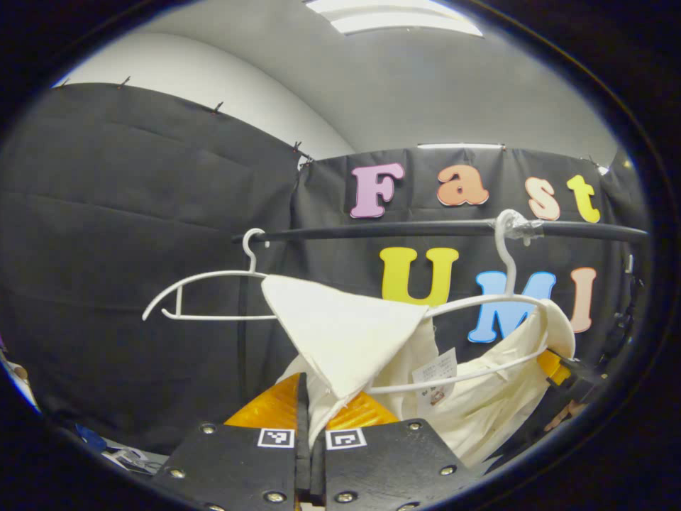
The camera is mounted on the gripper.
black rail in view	Yep.
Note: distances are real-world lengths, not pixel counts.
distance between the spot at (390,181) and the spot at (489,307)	79 cm.
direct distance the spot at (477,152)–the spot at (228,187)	126 cm.
